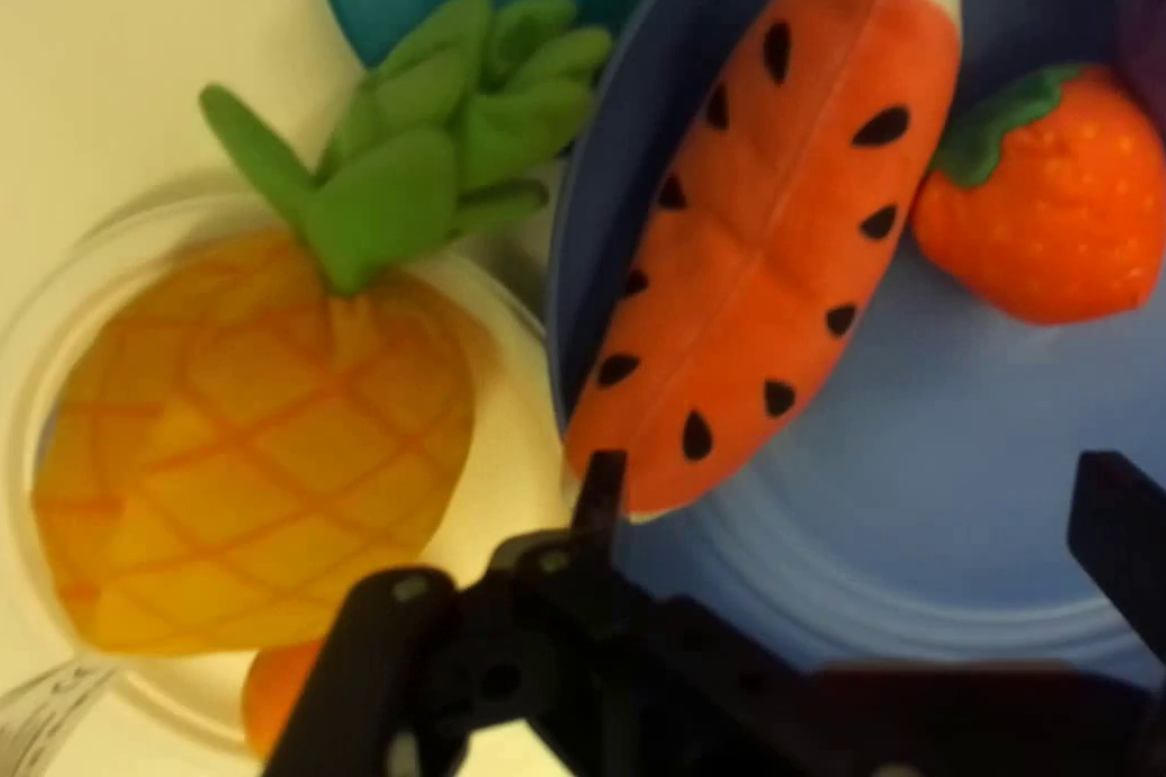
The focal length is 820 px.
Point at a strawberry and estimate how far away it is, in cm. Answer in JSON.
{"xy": [1049, 205], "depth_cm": 17.1}
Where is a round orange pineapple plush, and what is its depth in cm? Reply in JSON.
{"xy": [270, 452], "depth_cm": 15.5}
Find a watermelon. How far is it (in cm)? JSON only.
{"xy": [774, 228], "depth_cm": 17.0}
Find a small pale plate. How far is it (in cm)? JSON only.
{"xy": [12, 385], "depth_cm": 23.1}
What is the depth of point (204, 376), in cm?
15.2
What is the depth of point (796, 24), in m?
0.156
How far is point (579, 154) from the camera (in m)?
0.179
